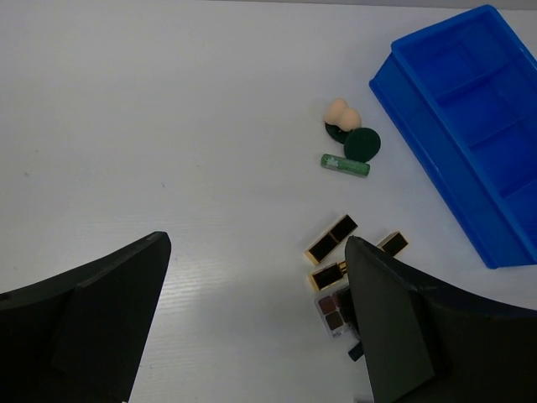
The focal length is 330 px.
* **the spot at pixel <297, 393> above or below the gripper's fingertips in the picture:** below
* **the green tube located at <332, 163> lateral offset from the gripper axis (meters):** 0.093 right
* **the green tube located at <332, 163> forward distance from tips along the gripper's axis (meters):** 0.254
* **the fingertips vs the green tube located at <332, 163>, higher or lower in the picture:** lower
